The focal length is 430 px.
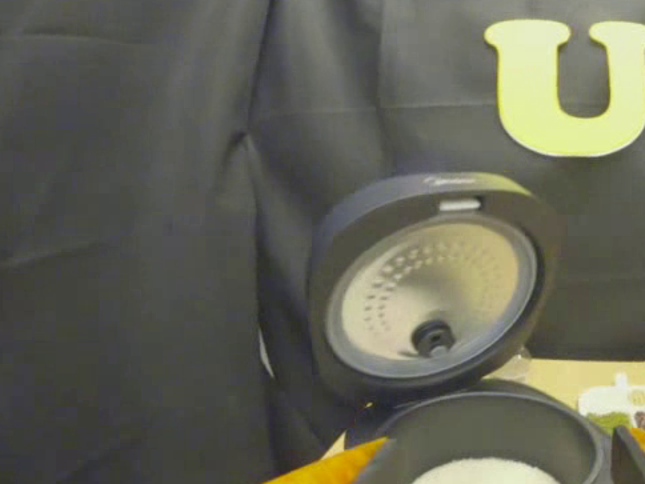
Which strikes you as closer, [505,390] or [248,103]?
[505,390]

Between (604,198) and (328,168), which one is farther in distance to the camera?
(328,168)

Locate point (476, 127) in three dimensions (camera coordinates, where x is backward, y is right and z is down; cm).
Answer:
(-78.0, 29.4, -26.3)

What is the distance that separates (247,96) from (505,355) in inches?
32.54

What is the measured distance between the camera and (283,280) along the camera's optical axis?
100.8cm

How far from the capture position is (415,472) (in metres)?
0.41

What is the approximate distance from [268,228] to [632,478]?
0.93 meters

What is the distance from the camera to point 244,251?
0.95 metres

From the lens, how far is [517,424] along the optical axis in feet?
1.33

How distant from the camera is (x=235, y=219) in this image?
936 mm

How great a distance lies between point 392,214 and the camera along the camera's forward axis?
316mm

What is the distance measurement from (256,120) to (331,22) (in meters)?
0.31

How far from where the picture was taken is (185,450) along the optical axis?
2.562 ft

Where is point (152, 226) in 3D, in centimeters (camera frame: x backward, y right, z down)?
(-79.3, -34.3, -3.2)

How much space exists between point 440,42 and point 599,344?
0.82 meters

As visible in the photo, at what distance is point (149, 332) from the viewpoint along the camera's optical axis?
0.77 meters

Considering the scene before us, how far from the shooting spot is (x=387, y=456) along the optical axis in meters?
0.13

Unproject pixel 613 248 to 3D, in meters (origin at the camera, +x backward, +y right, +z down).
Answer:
(-0.691, 0.564, 0.017)

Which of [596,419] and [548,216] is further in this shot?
[596,419]

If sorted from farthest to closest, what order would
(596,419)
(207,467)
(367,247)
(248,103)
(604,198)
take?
(248,103)
(207,467)
(604,198)
(596,419)
(367,247)

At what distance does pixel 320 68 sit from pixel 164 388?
821 mm

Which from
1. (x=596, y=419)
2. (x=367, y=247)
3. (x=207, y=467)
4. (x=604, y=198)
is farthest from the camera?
(x=207, y=467)

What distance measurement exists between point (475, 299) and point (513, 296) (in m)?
0.04
